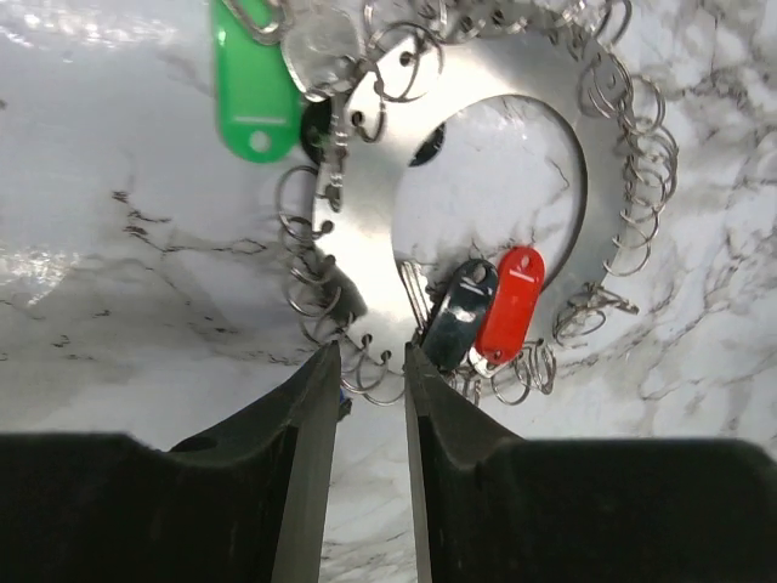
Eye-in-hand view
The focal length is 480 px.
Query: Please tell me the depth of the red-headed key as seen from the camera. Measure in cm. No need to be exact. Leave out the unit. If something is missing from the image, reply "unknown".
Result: 19
